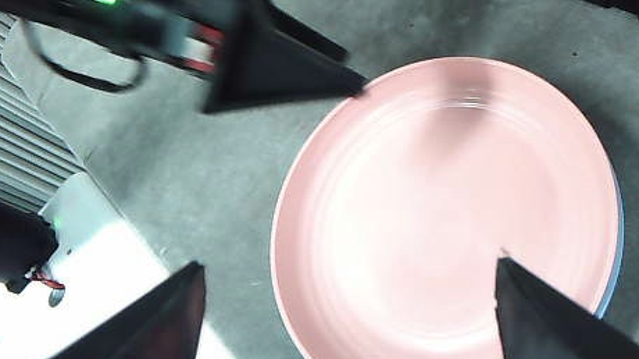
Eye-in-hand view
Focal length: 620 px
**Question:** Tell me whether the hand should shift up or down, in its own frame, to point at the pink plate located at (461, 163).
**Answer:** Down

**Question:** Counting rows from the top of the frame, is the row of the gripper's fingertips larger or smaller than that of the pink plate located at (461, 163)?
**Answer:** Larger

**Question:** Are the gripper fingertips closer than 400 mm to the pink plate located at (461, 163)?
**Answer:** Yes

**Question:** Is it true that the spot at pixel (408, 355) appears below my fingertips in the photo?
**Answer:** Yes

